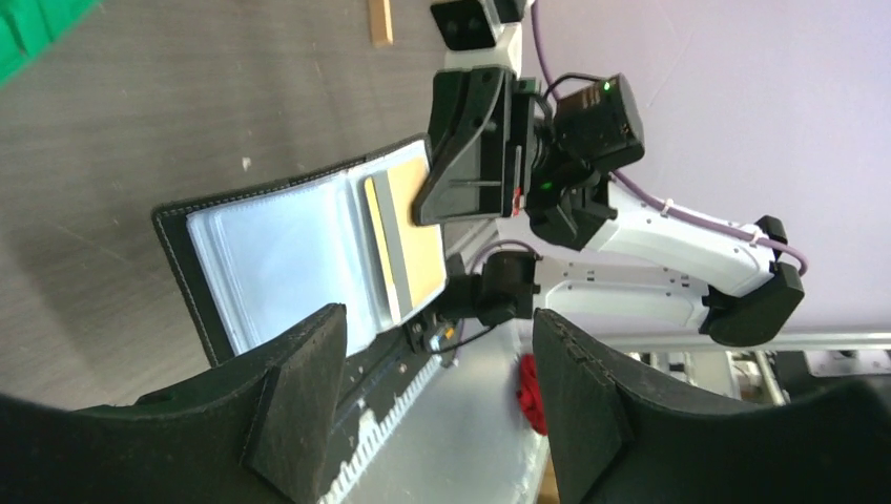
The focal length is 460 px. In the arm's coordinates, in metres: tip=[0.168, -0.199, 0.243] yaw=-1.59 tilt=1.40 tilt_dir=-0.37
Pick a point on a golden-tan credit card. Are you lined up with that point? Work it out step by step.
Golden-tan credit card: at (427, 248)
Spot straight below the gripper: (66, 344)
Error right in the picture ≈ 0.101 m
Error up in the picture ≈ 0.060 m
Picture right, in the arm's axes = (cos(yaw), sin(yaw)) = (cos(-1.59), sin(-1.59)) = (-0.019, -1.000)
Picture up, in the arm's axes = (-sin(yaw), cos(yaw)) = (1.000, -0.019)
Move = error right × picture right + error up × picture up = 0.101 × (-0.019, -1.000) + 0.060 × (1.000, -0.019) = (0.058, -0.102) m
Goal = tip + move = (0.168, -0.199) + (0.058, -0.102) = (0.226, -0.301) m
Distance to move = √(0.058² + (-0.102)²) = 0.117 m
Lined up (within 0.02 m)? 0.117 ≥ 0.02, so no
